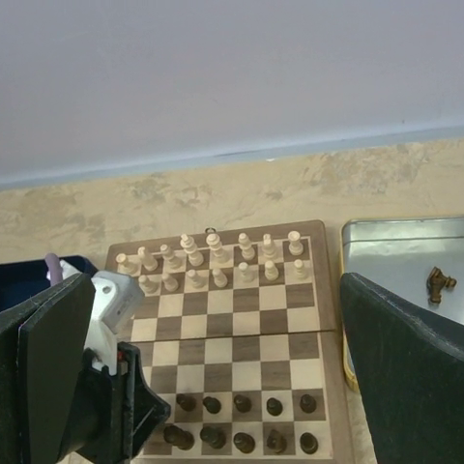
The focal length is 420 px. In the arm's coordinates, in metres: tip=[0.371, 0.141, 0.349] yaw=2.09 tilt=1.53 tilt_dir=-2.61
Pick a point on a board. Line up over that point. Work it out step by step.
Board: pixel (241, 338)
Spot straight below the gripper: (302, 441)
Offset right in the picture ≈ -0.055 m
Offset up in the picture ≈ 0.107 m
Picture right, in the arm's axes = (cos(yaw), sin(yaw)) = (cos(2.09), sin(2.09)) = (-0.496, 0.868)
Picture up, in the arm's axes = (-sin(yaw), cos(yaw)) = (-0.868, -0.496)
Move = offset right * picture right + offset up * picture up = -0.055 * (-0.496, 0.868) + 0.107 * (-0.868, -0.496) = (-0.066, -0.101) m
New position = tip + move = (0.371, 0.141) + (-0.066, -0.101) = (0.305, 0.040) m
Distance to move = sqrt((-0.066)^2 + (-0.101)^2) = 0.121 m
Already lined up (within 0.02 m)? 0.121 >= 0.02, so no
